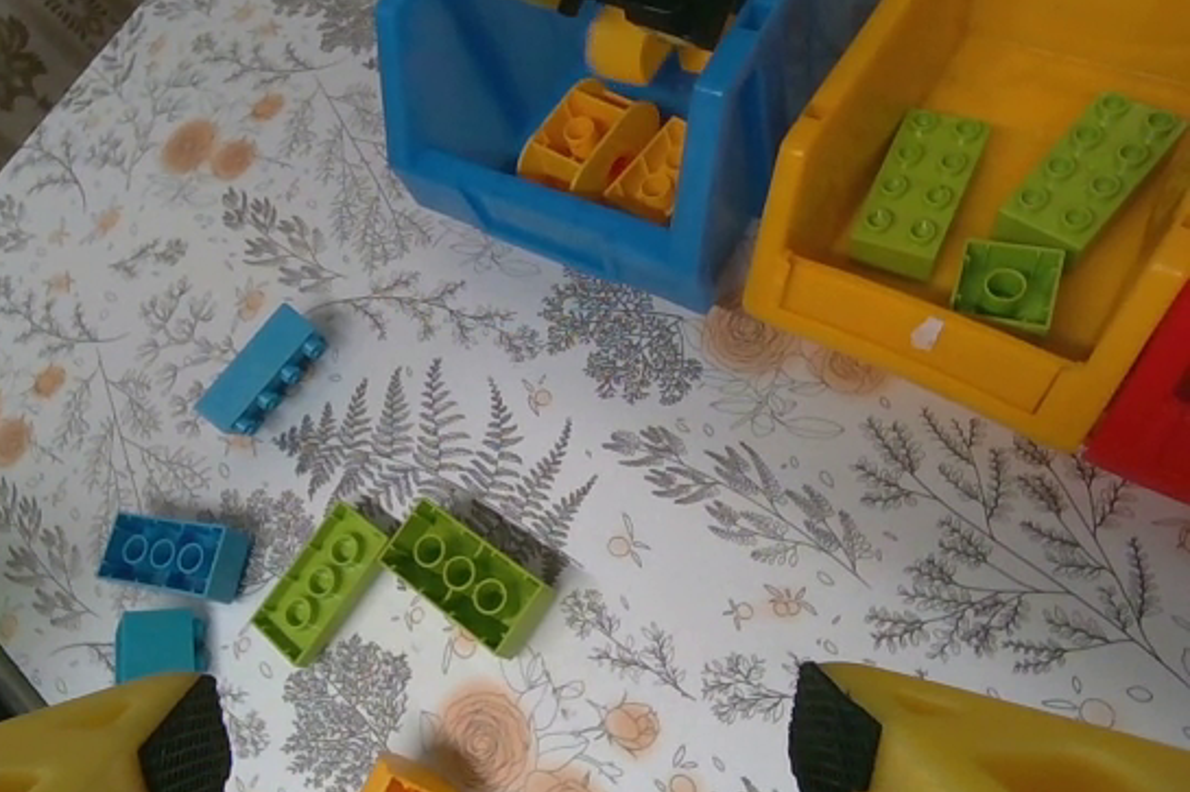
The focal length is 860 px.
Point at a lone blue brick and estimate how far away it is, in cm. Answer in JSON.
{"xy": [263, 369], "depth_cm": 39.0}
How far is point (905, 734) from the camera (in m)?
0.07
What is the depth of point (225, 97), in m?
0.53
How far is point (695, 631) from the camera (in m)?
0.31
